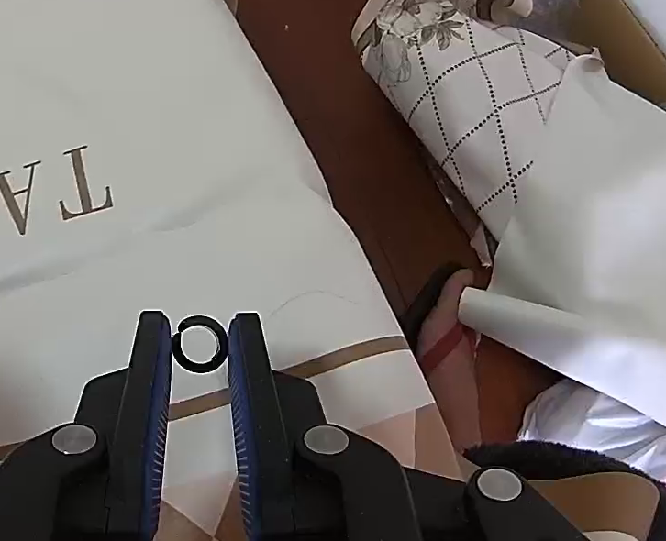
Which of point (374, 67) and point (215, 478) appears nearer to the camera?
point (215, 478)

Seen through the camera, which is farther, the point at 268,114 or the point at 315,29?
the point at 315,29

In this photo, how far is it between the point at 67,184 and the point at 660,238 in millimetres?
481

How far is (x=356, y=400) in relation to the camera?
16.7 centimetres

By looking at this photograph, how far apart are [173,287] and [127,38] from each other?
0.357 ft

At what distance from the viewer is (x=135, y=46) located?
203mm

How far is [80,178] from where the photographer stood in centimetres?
18.3

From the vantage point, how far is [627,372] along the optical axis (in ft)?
1.44

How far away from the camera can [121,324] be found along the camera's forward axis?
16.8 cm

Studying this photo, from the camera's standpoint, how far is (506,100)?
49.0 centimetres

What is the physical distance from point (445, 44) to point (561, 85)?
131 mm

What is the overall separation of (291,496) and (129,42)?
0.634ft

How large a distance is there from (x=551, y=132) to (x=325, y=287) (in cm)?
39.5

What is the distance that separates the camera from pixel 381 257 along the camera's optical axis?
2.229ft

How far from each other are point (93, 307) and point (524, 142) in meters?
0.42

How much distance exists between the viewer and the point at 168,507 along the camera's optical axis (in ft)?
0.50

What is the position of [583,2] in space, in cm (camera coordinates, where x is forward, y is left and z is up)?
(59.0, -32.5, 30.3)

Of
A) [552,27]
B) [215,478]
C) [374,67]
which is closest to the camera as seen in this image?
[215,478]

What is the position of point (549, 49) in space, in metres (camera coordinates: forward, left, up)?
(0.560, -0.251, 0.227)

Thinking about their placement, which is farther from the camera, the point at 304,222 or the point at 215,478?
the point at 304,222

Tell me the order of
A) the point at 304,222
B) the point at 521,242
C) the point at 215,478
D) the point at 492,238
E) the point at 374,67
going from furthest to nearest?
the point at 374,67 > the point at 492,238 > the point at 521,242 > the point at 304,222 > the point at 215,478

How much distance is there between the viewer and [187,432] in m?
0.16

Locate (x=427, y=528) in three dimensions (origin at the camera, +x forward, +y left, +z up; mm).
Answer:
(73, -15, -36)
